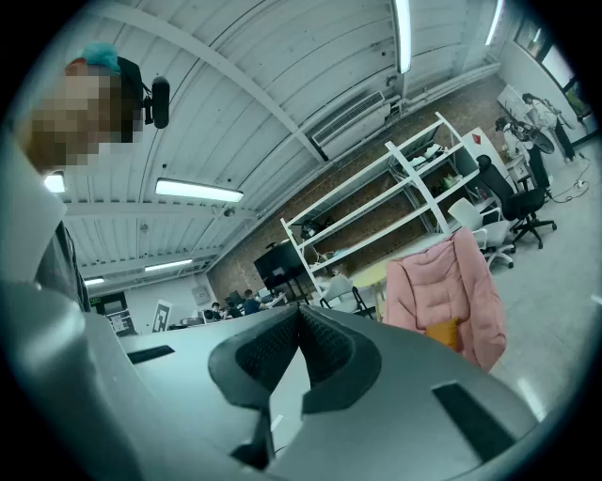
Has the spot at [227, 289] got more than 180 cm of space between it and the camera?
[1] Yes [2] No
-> [1]
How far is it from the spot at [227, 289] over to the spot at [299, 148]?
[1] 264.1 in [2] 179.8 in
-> [2]
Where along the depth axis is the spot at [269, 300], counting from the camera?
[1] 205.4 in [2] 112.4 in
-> [2]
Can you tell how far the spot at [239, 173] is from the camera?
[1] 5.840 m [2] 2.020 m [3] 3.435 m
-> [2]
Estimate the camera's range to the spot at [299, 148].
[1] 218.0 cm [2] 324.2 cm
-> [1]
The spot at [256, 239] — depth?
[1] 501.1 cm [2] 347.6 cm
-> [2]
